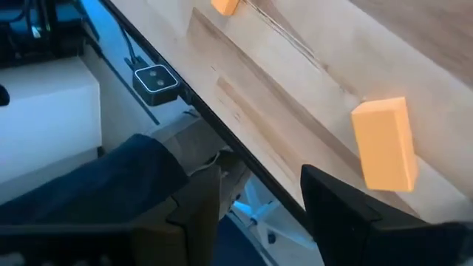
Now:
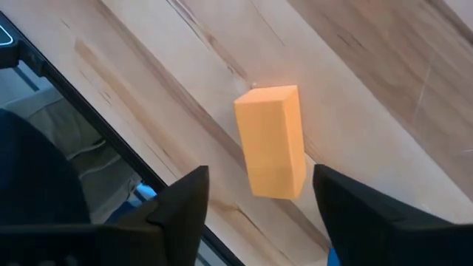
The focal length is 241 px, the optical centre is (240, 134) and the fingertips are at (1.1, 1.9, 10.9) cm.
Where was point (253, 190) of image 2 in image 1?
[368, 185]
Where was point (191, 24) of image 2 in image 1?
[310, 58]
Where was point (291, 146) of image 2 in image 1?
[404, 146]
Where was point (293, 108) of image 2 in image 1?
[403, 116]
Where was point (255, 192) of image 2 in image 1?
[369, 186]
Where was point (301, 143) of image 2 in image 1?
[411, 146]
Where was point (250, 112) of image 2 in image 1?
[366, 120]
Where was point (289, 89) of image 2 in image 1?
[398, 101]
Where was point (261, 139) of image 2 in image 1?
[376, 141]
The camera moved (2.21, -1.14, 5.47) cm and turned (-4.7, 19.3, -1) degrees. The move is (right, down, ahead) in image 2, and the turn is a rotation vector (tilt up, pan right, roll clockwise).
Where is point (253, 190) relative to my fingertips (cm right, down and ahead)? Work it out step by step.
In image 1: (368, 185)
Lens distortion: small
Without the rotation = (368, 185) rotated by (4.7, -19.3, 1) degrees = (275, 162)
Shift in y = 162 - 190 = -28 px
Pixels from centre = 162 - 134 = 28 px
Depth = (focal length · move down - pixels from centre · move ahead) / shift = (241 · (-1.14) - 28 · 5.47) / (-28) = (-274.74 - 153.16) / (-28) = -427.9 / (-28) = 15.3 cm
Right of the camera = (x - centre x) · depth / focal length = (253 - 240) · 15.3 / 241 = 0.8 cm
Down from the camera = (y - centre y) · depth / focal length = (190 - 134) · 15.3 / 241 = 3.6 cm
Offset = (right, down, depth) - fingertips = (0.8, 3.6, 15.3) - (1.1, 1.9, 10.9) = (-0.3, 1.7, 4.4) cm
Between the fingers? no
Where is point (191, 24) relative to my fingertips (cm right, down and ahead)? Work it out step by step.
In image 1: (310, 58)
Lens distortion: small
Without the rotation = (310, 58) rotated by (4.7, -19.3, 1) degrees = (229, 40)
Shift in x = 229 - 191 = 38 px
Pixels from centre = 229 - 240 = -11 px
Depth = (focal length · move right - pixels from centre · move ahead) / shift = (241 · 2.21 - (-11) · 5.47) / 38 = (532.61 - (-60.17)) / 38 = 592.78 / 38 = 15.6 cm
Right of the camera = (x - centre x) · depth / focal length = (191 - 240) · 15.6 / 241 = -3.2 cm
Down from the camera = (y - centre y) · depth / focal length = (24 - 134) · 15.6 / 241 = -7.1 cm
Offset = (right, down, depth) - fingertips = (-3.2, -7.1, 15.6) - (1.1, 1.9, 10.9) = (-4.3, -9.0, 4.7) cm
Between the fingers? no
